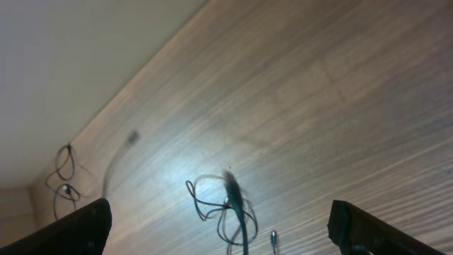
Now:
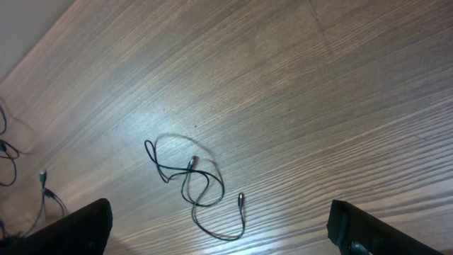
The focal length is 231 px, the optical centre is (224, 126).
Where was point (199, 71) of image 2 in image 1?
[232, 120]
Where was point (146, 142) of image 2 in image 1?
[187, 182]
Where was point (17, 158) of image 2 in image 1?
[78, 200]
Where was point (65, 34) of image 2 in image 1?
[127, 97]
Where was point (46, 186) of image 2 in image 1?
hidden
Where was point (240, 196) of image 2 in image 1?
[273, 234]
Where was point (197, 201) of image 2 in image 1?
[232, 240]
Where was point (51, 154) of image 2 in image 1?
[105, 197]
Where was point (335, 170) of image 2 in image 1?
[363, 205]
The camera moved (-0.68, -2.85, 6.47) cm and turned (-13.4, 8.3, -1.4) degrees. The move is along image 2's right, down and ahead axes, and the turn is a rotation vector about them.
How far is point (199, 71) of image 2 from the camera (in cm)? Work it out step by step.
In image 1: (232, 120)
Lens distortion: small
With the camera's turn undone = (232, 120) rotated by (13.4, -8.3, 1.4) degrees = (199, 64)
Shift in y = 64 - 71 = -7 px, too small to triangulate
Estimated depth ≈ 42.4 cm
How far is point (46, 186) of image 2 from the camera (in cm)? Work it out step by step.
In image 1: hidden, so can't triangulate
Estimated depth ≈ 62.1 cm
